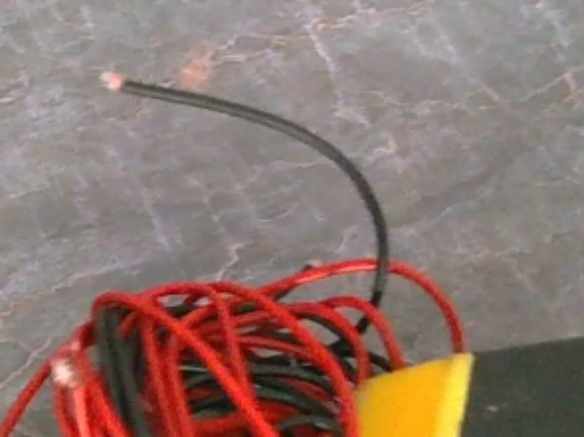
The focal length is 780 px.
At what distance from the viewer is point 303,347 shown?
202 millimetres

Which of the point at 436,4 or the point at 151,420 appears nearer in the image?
the point at 151,420

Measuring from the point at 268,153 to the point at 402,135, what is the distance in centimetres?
6.4

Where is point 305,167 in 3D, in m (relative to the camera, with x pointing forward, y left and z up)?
(0.293, -0.005, 0.019)

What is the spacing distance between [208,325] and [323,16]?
7.08 inches

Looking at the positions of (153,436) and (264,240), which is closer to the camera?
(153,436)

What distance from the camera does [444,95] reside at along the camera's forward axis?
13.55 inches

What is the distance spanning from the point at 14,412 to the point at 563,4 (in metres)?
0.342

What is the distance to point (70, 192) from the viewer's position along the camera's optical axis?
245mm

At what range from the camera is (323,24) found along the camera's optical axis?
332mm

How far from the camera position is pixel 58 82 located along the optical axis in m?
0.262

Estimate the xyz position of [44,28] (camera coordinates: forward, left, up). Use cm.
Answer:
(26.9, 8.8, 6.8)

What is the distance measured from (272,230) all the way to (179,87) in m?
0.063

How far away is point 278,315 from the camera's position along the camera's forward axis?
0.205m

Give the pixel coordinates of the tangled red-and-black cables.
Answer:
[198, 426]

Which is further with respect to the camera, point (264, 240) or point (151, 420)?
point (264, 240)

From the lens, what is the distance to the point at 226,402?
19.2 cm

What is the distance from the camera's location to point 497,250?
12.48 inches
